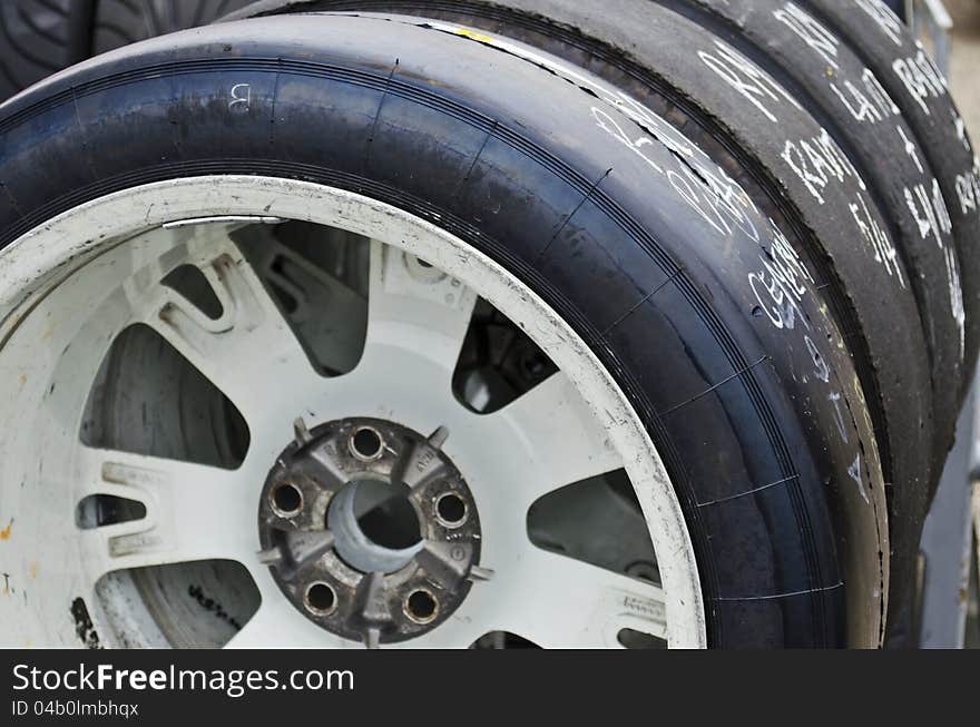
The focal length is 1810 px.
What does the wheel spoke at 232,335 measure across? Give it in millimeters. 67 millimeters
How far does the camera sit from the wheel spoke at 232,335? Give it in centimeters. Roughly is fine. 116 centimeters
